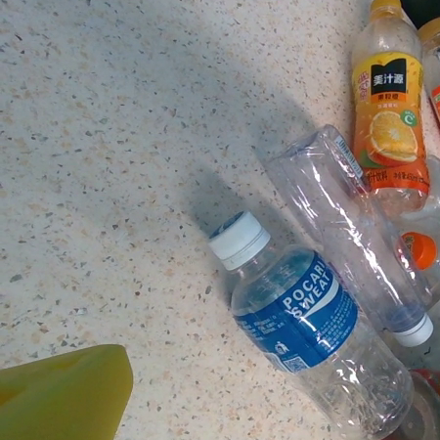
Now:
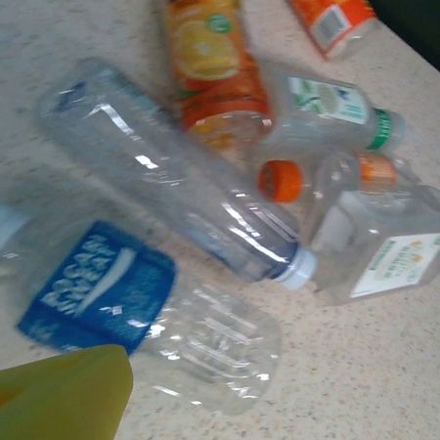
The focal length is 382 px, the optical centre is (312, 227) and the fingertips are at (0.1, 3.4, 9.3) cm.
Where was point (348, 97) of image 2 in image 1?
out of view
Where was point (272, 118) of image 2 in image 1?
[426, 199]
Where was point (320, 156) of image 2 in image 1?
out of view
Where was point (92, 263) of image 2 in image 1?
[318, 283]
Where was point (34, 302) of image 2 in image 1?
[276, 302]
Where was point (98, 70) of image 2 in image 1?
[335, 136]
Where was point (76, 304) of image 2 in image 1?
[302, 312]
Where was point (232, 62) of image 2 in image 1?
[414, 149]
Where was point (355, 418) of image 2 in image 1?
out of view
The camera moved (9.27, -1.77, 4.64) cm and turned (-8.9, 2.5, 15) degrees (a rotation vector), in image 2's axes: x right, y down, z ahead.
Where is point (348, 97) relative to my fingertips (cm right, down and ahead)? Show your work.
Same point in image 1: out of view, so can't triangulate
Depth ≈ 30.6 cm
Right of the camera = (x - centre x) * depth / focal length = (348 - 312) * 30.6 / 382 = 2.9 cm
Down from the camera = (y - centre y) * depth / focal length = (97 - 227) * 30.6 / 382 = -10.4 cm
Offset = (right, down, depth) - fingertips = (2.9, -10.4, 30.6) - (0.1, 3.4, 9.3) = (2.8, -13.8, 21.3) cm
Between the fingers? no
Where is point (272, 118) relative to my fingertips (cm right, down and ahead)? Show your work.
Same point in image 1: (426, 199)
Lens distortion: small
With the camera's turn undone = (426, 199) rotated by (8.9, -2.5, -15) degrees = (392, 112)
Parallax in x = 392 - 272 = 120 px
Pixels from centre = 392 - 312 = 80 px
Depth = (focal length * move right - pixels from centre * move ahead) / parallax = (382 * 9.27 - 80 * 4.64) / 120 = (3541.14 - 371.2) / 120 = 3169.94 / 120 = 26.4 cm
Right of the camera = (x - centre x) * depth / focal length = (272 - 312) * 26.4 / 382 = -2.8 cm
Down from the camera = (y - centre y) * depth / focal length = (118 - 227) * 26.4 / 382 = -7.5 cm
Offset = (right, down, depth) - fingertips = (-2.8, -7.5, 26.4) - (0.1, 3.4, 9.3) = (-2.9, -10.9, 17.1) cm
Between the fingers? no
